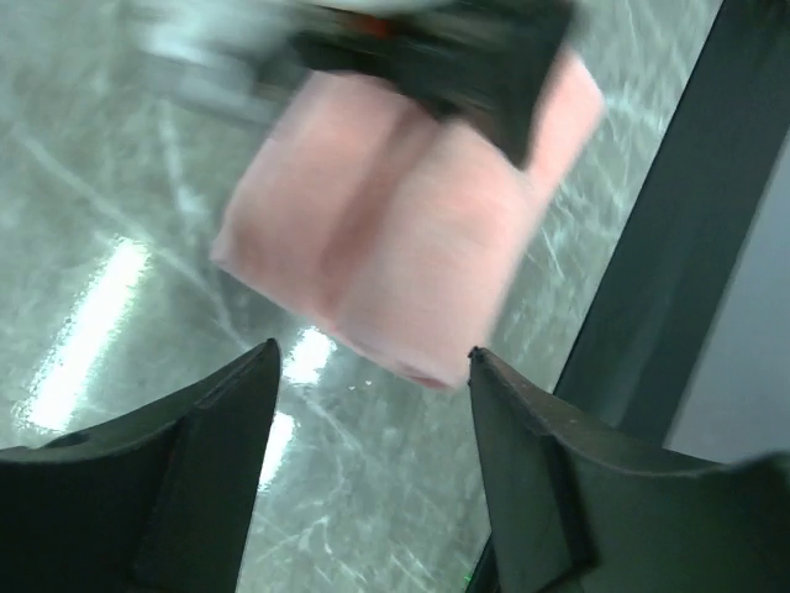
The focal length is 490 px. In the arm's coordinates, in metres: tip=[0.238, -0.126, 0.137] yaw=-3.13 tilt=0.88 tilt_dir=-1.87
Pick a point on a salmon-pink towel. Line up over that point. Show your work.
Salmon-pink towel: pixel (417, 221)
Spot straight below the gripper: (307, 320)
Error right in the image ≈ 0.040 m
Error up in the image ≈ 0.050 m
Image right, in the arm's axes = (cos(yaw), sin(yaw)) = (cos(-3.13), sin(-3.13)) = (-1.000, -0.012)
Image up, in the arm's axes = (-sin(yaw), cos(yaw)) = (0.012, -1.000)
Move = error right * image right + error up * image up = 0.040 * (-1.000, -0.012) + 0.050 * (0.012, -1.000) = (-0.039, -0.050) m
Target = tip + move = (0.238, -0.126) + (-0.039, -0.050) = (0.199, -0.176) m
Length of the move = sqrt((-0.039)^2 + (-0.050)^2) = 0.063 m
Lined up already (within 0.02 m)? 0.063 >= 0.02, so no
